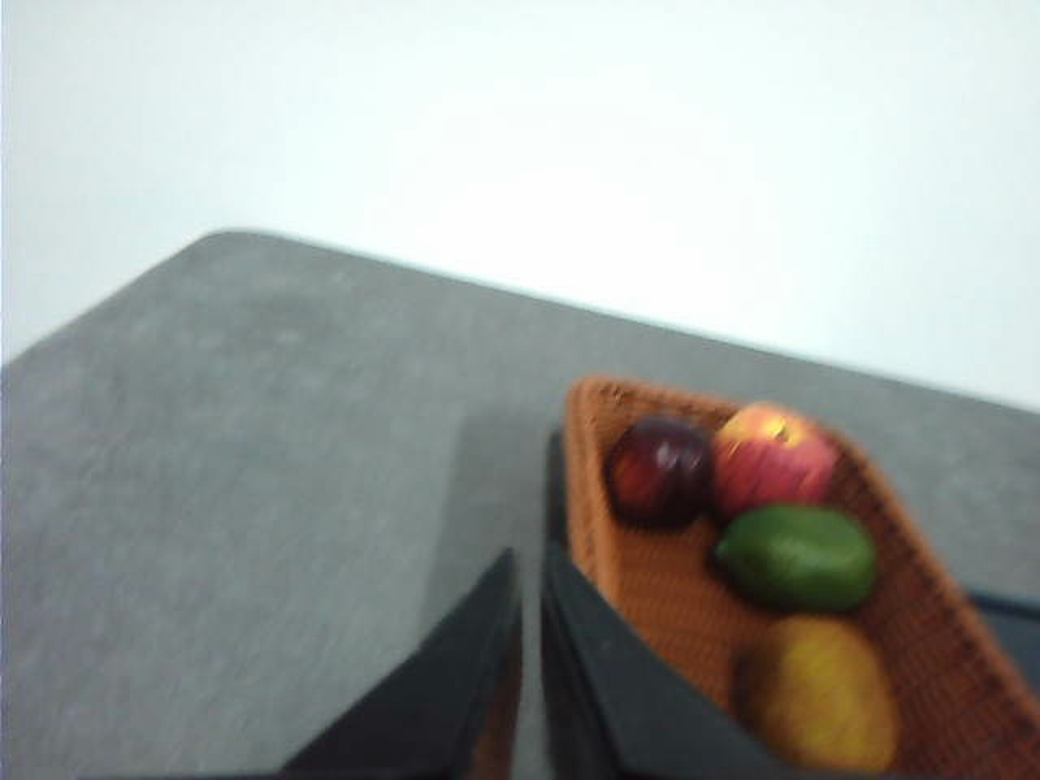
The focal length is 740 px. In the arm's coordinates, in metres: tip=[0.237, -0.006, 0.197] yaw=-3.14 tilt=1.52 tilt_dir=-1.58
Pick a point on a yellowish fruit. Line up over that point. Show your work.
Yellowish fruit: pixel (821, 691)
Where the gripper would land: below the picture
Error right in the picture ~ 0.141 m
Error up in the picture ~ 0.118 m
Picture right, in the arm's axes = (cos(yaw), sin(yaw)) = (cos(-3.14), sin(-3.14)) = (-1.000, -0.002)
Picture up, in the arm's axes = (-sin(yaw), cos(yaw)) = (0.002, -1.000)
Move = error right * picture right + error up * picture up = 0.141 * (-1.000, -0.002) + 0.118 * (0.002, -1.000) = (-0.141, -0.118) m
Goal = tip + move = (0.237, -0.006) + (-0.141, -0.118) = (0.096, -0.124) m
Distance to move = sqrt((-0.141)**2 + (-0.118)**2) = 0.184 m
Lined up already (within 0.02 m)? 0.184 >= 0.02, so no
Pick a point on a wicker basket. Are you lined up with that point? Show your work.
Wicker basket: pixel (650, 603)
Where the gripper would land: below the picture
Error right in the picture ~ 0.094 m
Error up in the picture ~ 0.200 m
Picture right, in the arm's axes = (cos(yaw), sin(yaw)) = (cos(-3.14), sin(-3.14)) = (-1.000, -0.002)
Picture up, in the arm's axes = (-sin(yaw), cos(yaw)) = (0.002, -1.000)
Move = error right * picture right + error up * picture up = 0.094 * (-1.000, -0.002) + 0.200 * (0.002, -1.000) = (-0.094, -0.200) m
Goal = tip + move = (0.237, -0.006) + (-0.094, -0.200) = (0.143, -0.206) m
Distance to move = sqrt((-0.094)**2 + (-0.200)**2) = 0.221 m
Lined up (within 0.02 m)? 0.221 >= 0.02, so no
